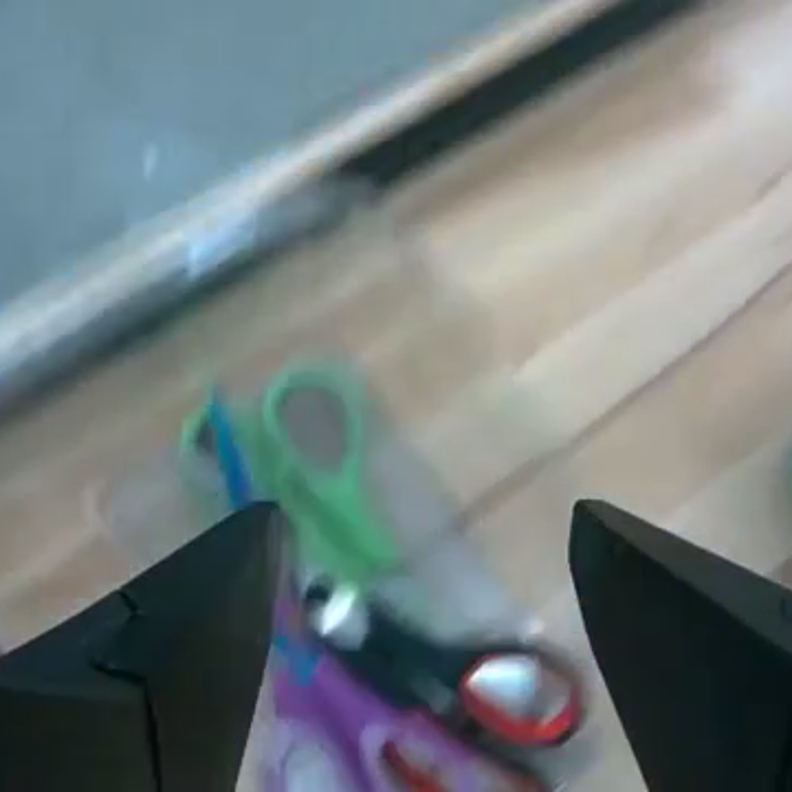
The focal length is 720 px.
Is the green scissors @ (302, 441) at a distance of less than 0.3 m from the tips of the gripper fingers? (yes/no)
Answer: Yes.
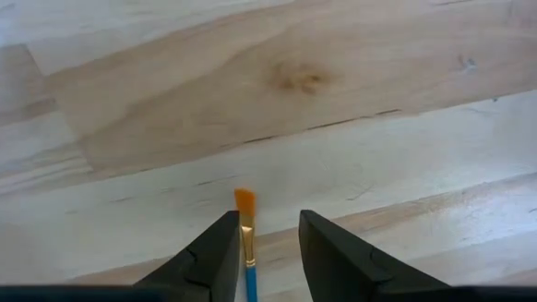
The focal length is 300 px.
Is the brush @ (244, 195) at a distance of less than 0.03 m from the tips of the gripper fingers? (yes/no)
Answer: Yes.
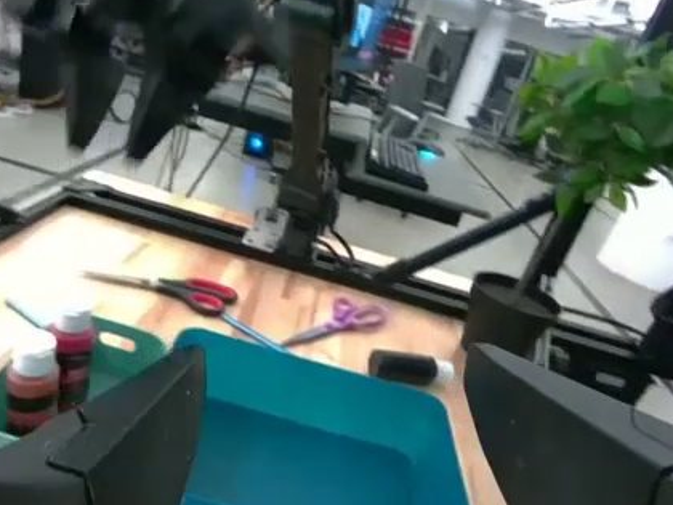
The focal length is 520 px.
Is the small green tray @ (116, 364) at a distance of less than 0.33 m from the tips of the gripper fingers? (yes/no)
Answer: No.
